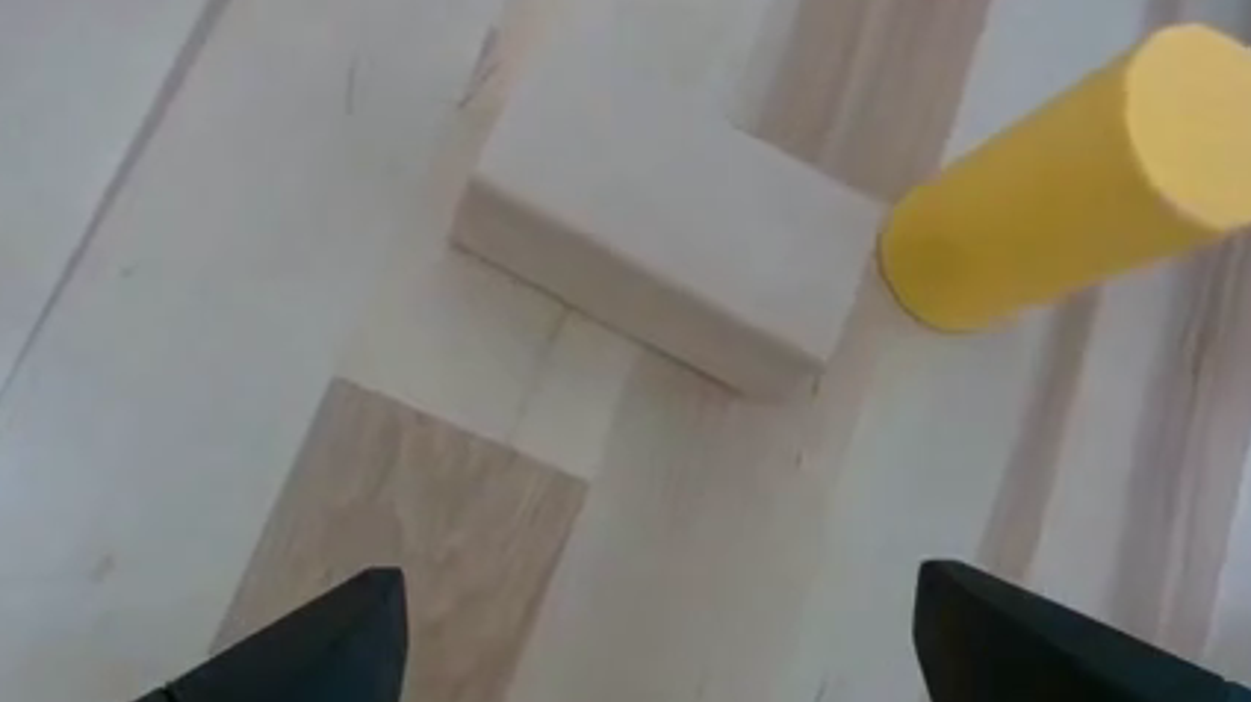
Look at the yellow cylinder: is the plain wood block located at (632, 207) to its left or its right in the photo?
left

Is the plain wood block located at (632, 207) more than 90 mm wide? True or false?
False.

